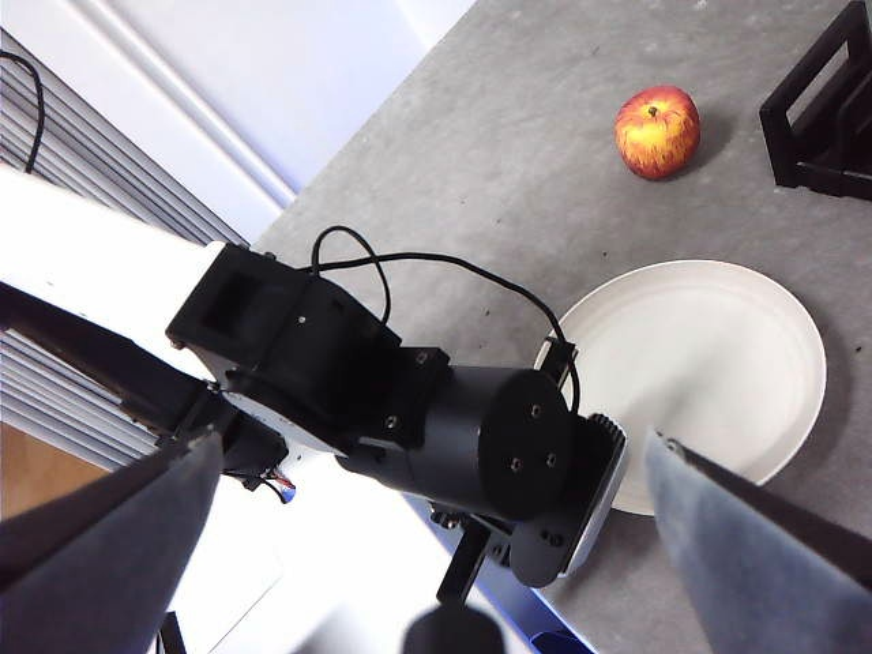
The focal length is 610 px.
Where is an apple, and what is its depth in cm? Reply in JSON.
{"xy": [657, 131], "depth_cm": 51.6}
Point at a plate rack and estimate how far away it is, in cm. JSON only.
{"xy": [824, 108], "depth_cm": 46.0}
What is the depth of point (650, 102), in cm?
52.8
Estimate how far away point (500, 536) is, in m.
0.298
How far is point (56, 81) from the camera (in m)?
1.229
